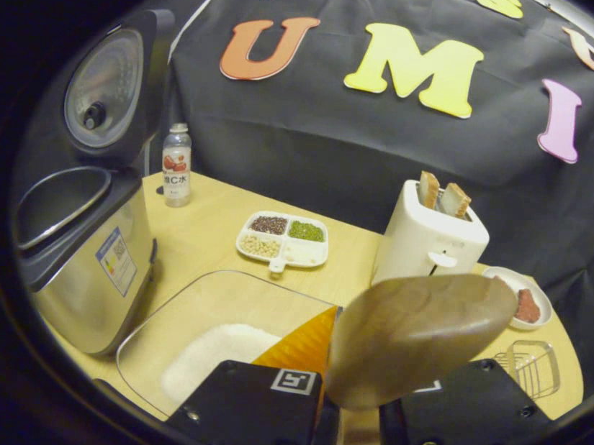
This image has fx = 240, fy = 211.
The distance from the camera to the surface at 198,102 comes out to 65.5 centimeters.
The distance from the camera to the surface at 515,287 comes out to 32.9 centimeters.
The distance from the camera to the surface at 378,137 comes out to 55.4 centimeters.
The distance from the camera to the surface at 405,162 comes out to 54.9 centimeters.
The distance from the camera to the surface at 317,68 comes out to 52.2 centimeters.
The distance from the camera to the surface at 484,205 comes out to 49.3 centimeters.
